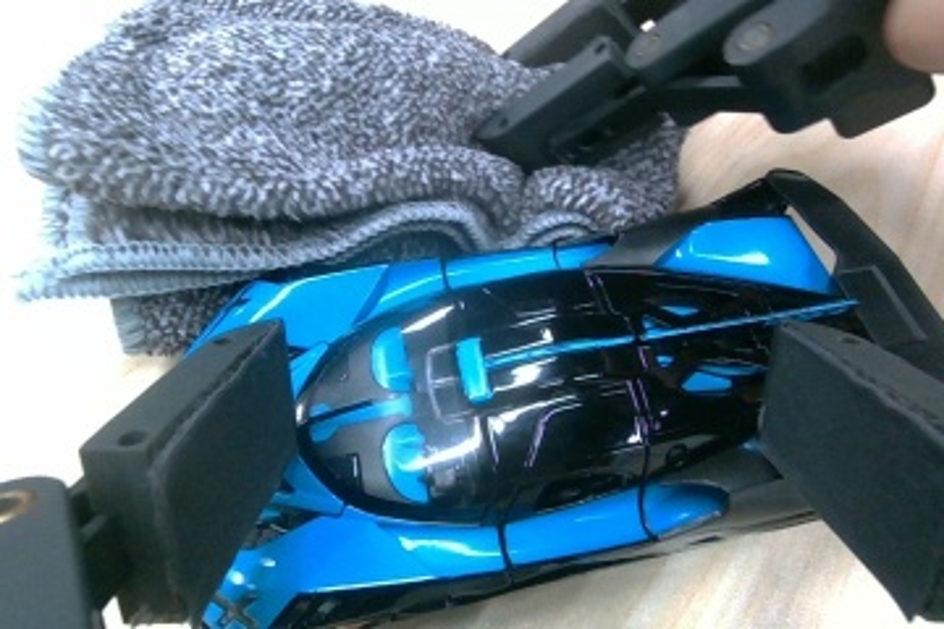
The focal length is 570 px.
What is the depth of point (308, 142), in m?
0.115
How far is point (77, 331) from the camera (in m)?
0.133
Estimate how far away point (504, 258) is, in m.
0.121
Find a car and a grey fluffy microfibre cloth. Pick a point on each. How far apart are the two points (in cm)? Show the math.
Car: at (528, 383), depth ≈ 9.4 cm
Grey fluffy microfibre cloth: at (250, 148), depth ≈ 10.9 cm
Gap in the image plane ≈ 6.7 cm
Depth gap = 10.9 - 9.4 = 1.5 cm
Distance = √(gap in the image plane² + depth gap²) = √(6.7² + 1.5²) = 6.9 cm
